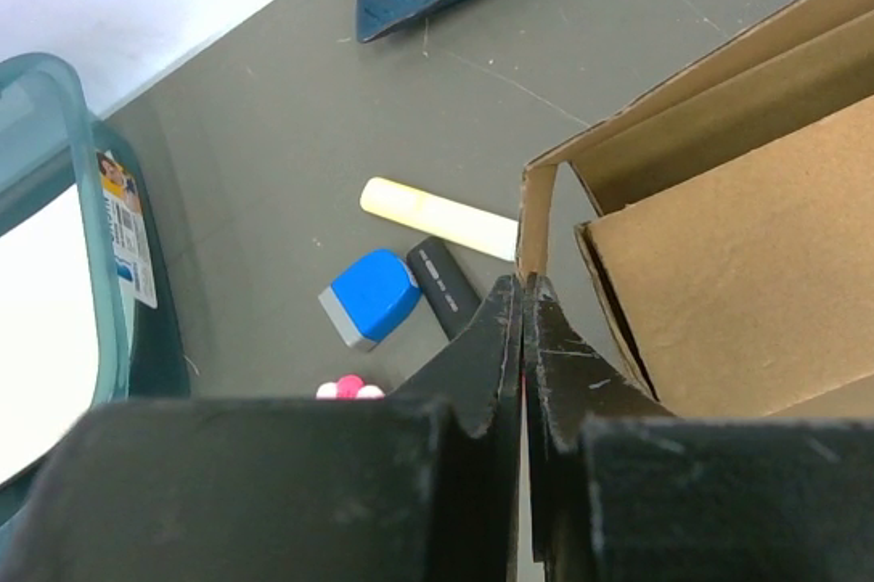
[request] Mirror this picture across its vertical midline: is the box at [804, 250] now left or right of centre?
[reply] left
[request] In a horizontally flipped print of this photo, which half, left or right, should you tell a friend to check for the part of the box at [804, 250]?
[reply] left
